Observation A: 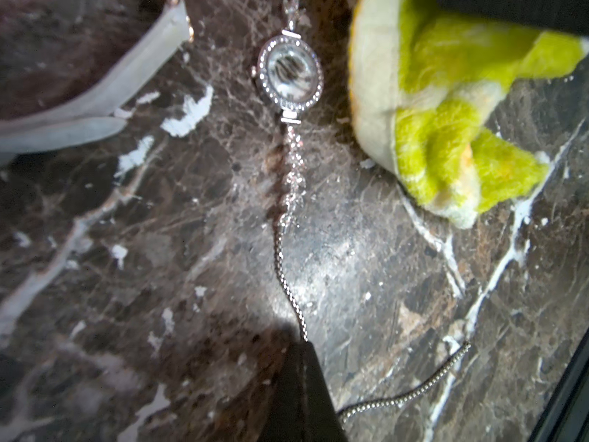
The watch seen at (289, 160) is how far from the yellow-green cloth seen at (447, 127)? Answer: 5.9 cm
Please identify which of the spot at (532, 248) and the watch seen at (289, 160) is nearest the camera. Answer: the watch seen at (289, 160)
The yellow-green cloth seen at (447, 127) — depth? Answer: 8.8 cm
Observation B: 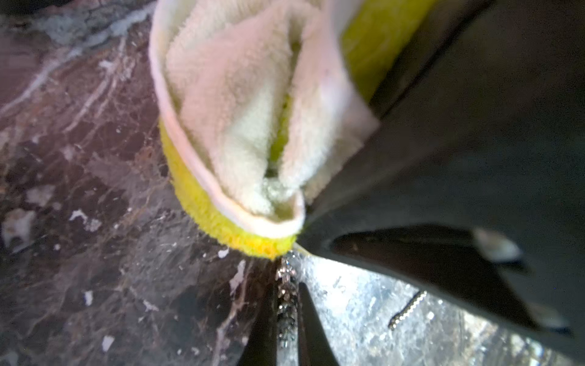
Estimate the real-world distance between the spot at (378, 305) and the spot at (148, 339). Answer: 11.0 cm
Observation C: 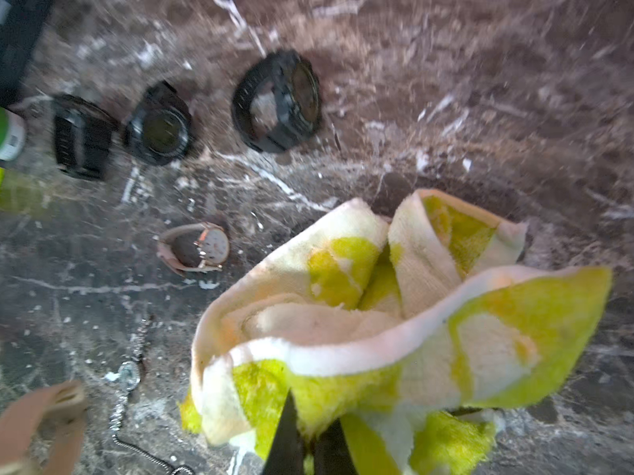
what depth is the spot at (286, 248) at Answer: 17.7 cm
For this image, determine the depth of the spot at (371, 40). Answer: 23.1 cm
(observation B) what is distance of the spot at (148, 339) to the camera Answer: 9.2 cm
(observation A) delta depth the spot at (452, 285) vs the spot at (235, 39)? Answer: 4.1 cm
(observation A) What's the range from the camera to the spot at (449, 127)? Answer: 8.8 cm
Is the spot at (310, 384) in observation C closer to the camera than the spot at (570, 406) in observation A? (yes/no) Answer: yes
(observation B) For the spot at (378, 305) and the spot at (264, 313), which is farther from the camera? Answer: the spot at (378, 305)
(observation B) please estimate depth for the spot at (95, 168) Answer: 9.1 cm
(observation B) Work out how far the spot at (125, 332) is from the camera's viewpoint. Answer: 9.1 cm
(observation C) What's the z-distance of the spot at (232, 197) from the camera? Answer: 24.7 cm
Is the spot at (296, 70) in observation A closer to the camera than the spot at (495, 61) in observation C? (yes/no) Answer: yes
